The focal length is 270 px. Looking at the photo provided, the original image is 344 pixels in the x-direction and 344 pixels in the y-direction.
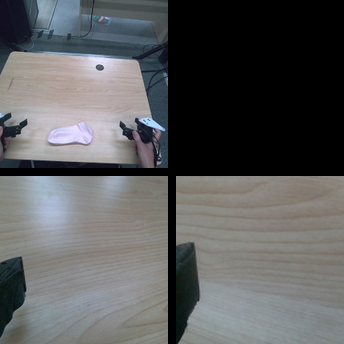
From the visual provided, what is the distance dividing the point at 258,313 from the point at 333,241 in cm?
5.8

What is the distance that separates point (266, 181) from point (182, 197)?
0.07 metres

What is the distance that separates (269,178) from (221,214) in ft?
0.15

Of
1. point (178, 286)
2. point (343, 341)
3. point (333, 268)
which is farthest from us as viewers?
point (333, 268)

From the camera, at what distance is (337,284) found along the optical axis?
13.5cm

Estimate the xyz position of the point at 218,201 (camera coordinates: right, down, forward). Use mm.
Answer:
(-30, -43, 193)

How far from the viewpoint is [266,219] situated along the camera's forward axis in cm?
17.2

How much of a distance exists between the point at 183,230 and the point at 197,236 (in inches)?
0.52

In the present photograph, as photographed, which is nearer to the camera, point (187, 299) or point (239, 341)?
point (187, 299)

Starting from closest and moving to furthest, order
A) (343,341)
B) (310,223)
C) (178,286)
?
(178,286)
(343,341)
(310,223)

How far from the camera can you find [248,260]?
0.16 m

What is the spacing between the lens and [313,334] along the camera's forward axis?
124mm

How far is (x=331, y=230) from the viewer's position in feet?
0.51

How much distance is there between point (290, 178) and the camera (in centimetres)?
18.9

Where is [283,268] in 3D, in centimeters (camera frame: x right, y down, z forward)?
(1.3, 0.5, 14.8)

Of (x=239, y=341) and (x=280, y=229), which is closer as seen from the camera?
(x=239, y=341)

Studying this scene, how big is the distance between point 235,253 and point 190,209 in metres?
0.06

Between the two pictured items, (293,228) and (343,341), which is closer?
(343,341)

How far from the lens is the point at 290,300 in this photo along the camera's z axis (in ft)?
0.45

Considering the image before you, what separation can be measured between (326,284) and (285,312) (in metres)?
0.03

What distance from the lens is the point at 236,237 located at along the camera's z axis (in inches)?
6.65

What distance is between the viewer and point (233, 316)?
0.14m

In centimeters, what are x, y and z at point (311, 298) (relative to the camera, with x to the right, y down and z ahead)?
(2.6, 1.9, 13.4)
